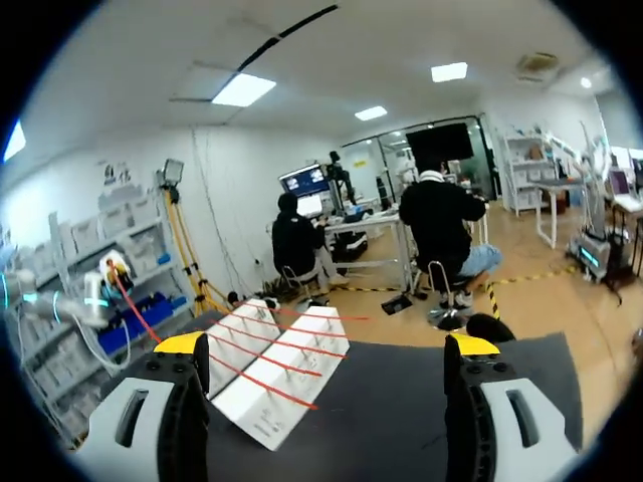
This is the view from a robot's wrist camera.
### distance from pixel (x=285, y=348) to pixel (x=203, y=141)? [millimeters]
about 3114 mm

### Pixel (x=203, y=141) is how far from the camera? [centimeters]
about 235.0 cm

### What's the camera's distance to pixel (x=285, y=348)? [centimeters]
about 31.0 cm

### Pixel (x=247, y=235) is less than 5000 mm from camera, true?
yes

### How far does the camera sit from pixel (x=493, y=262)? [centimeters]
about 117.8 cm

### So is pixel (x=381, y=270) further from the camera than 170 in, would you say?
no

